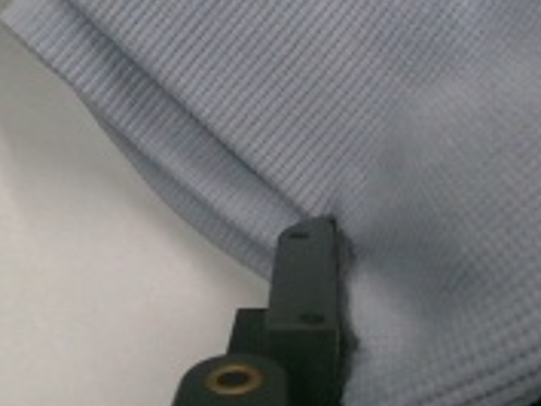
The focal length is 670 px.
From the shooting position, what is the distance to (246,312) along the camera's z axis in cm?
8.5

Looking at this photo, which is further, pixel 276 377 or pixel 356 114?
pixel 356 114

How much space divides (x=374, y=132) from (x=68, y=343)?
66 millimetres

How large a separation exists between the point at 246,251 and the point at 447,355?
4.0cm

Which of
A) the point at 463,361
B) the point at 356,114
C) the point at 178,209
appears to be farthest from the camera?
the point at 178,209

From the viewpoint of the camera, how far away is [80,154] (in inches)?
5.47

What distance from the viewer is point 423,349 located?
69mm

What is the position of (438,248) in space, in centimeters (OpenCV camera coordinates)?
(1.9, 0.5, 7.3)

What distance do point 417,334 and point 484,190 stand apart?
0.02 m

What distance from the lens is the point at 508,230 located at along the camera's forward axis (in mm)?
68

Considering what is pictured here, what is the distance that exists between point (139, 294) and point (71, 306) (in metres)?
0.01

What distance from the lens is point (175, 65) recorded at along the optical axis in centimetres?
9.4

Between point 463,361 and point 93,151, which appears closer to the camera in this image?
point 463,361

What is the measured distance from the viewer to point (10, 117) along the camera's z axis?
0.14 metres

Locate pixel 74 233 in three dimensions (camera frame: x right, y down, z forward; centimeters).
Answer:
(-3.7, 0.6, 12.9)

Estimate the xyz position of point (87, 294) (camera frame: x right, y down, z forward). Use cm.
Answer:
(-3.3, 1.7, 12.2)

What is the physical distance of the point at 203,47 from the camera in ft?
0.31

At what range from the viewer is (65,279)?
124 mm

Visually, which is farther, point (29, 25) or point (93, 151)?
point (93, 151)

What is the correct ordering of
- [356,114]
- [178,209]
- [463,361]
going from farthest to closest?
[178,209] > [356,114] > [463,361]

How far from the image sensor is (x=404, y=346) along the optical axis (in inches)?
2.82

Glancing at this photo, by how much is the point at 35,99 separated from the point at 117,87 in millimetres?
57

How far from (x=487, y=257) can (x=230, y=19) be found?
48 mm
